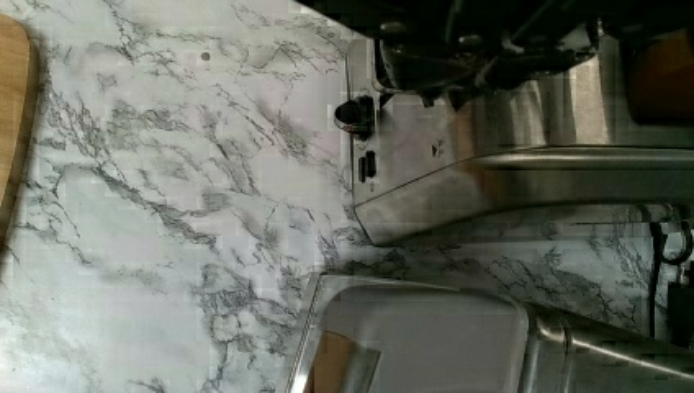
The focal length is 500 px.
> Could you estimate how far the toaster at (491,154) is from the camera?
1. 103 mm
2. 208 mm
3. 51 mm
4. 418 mm
2.
> Need the farther of the spot at (228,143) and the spot at (621,280) from the camera.
1. the spot at (621,280)
2. the spot at (228,143)
1.
> What's the depth of the spot at (229,325) in this frame?
1. 323 mm
2. 180 mm
1.
> Which would the camera see as farther away: the spot at (277,239) or the spot at (580,341)?
1. the spot at (277,239)
2. the spot at (580,341)
1.
> Find the distance between the spot at (354,162) and the camera.
1. 502 mm
2. 330 mm
3. 142 mm
4. 217 mm
2.
> What's the distance from my viewpoint to the spot at (378,159)?
1. 194 mm
2. 290 mm
2.
